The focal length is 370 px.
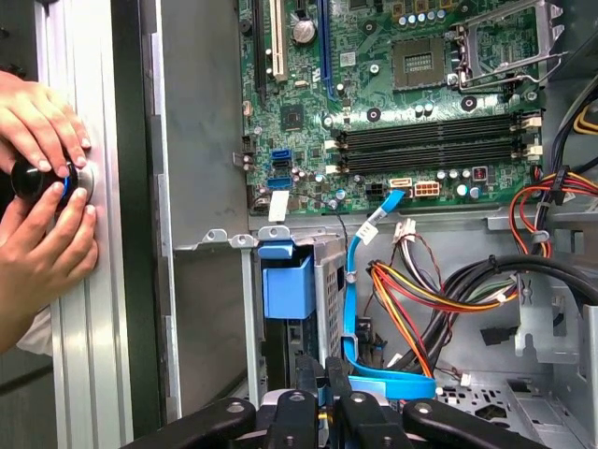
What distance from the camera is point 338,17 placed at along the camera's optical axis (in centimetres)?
32.0

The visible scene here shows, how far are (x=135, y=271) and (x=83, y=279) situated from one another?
0.927ft

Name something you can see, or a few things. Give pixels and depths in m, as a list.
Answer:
- table (79, 327): 0.428 m

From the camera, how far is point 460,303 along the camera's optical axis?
0.241 metres

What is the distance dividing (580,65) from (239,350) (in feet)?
1.111

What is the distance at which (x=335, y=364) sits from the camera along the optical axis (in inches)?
5.82

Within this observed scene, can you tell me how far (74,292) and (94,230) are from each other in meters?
0.079

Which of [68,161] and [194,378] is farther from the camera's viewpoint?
[68,161]

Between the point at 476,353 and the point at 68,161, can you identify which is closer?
the point at 476,353

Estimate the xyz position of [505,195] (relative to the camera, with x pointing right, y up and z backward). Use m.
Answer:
(0.161, 0.027, -0.286)

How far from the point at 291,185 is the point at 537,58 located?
207 mm

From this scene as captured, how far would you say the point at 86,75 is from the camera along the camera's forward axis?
1.365 ft

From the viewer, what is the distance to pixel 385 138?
0.306 m

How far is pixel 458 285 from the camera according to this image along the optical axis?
0.866ft

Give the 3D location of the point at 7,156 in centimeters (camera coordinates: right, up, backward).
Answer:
(-31.1, 7.7, -38.9)

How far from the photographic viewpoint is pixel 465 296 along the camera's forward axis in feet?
0.864

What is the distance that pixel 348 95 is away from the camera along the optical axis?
0.319 metres

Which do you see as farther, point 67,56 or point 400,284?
point 67,56
